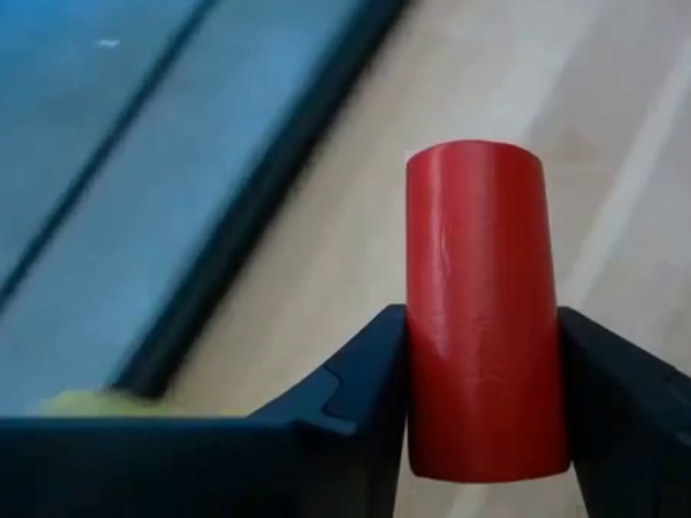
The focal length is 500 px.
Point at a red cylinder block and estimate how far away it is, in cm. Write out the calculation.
Pixel: (486, 379)
Edges: (481, 141), (489, 481)
Apparent span = sqrt((489 - 481)^2 + (481 - 141)^2) = 340 px
True span: about 5.9 cm
Distance from the camera = focal length * true span / apparent span = 500 * 5.9 / 340 = 8.7 cm
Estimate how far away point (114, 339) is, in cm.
26.0
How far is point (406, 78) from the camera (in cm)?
26.7
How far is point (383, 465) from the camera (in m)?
0.07
